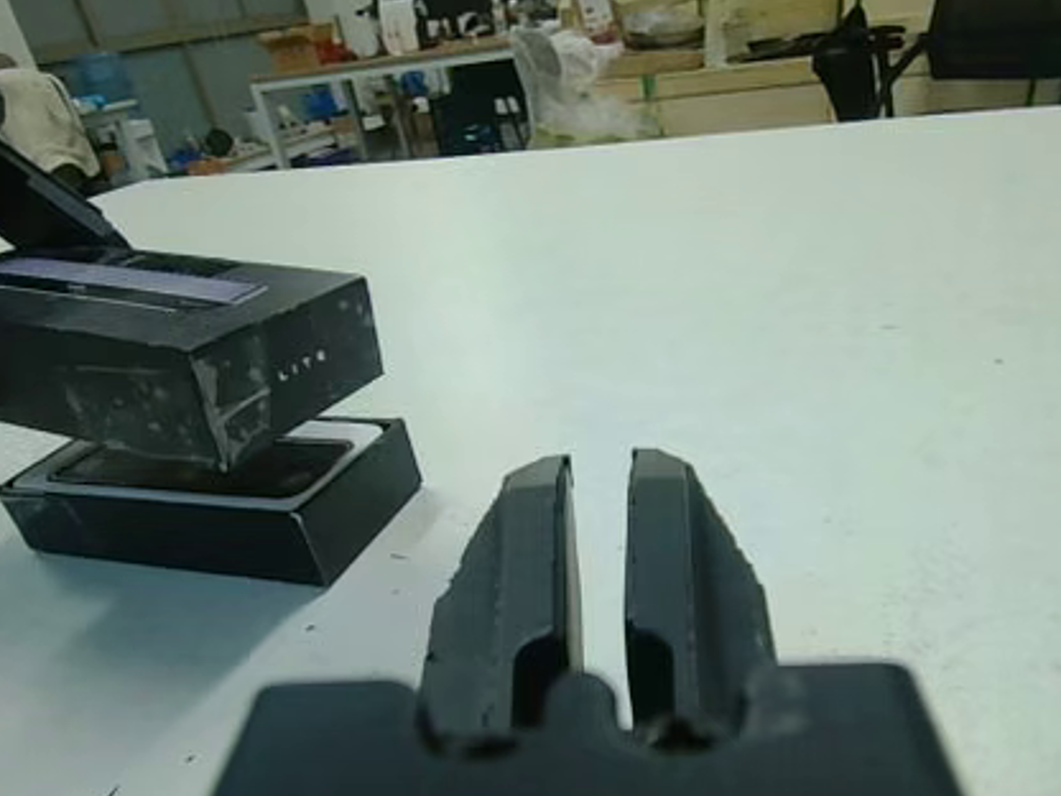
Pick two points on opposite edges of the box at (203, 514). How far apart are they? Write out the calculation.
Real span ≈ 11.4 cm
Endpoints: (17, 532), (413, 494)
Span in the image = √((413 - 17)² + (532 - 494)²) = 398 px
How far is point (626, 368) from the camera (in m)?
0.274
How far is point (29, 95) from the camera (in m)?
1.805
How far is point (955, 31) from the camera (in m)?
2.122
